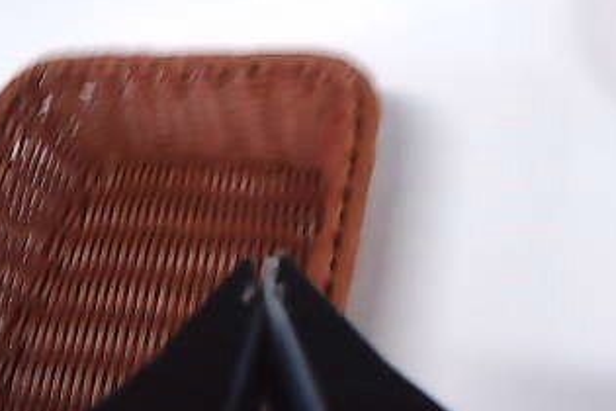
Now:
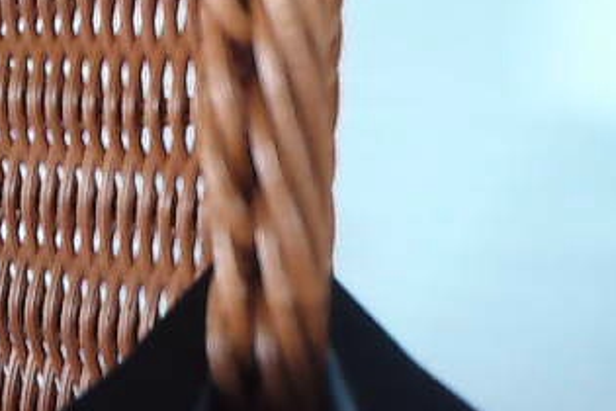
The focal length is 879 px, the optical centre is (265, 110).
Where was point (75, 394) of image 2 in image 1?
on the gripper
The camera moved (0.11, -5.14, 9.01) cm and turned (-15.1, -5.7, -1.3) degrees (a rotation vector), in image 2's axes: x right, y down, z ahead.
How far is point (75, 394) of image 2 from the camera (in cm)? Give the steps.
Match in image 1: it moves with the camera, so can't triangulate
Depth: about 8.9 cm
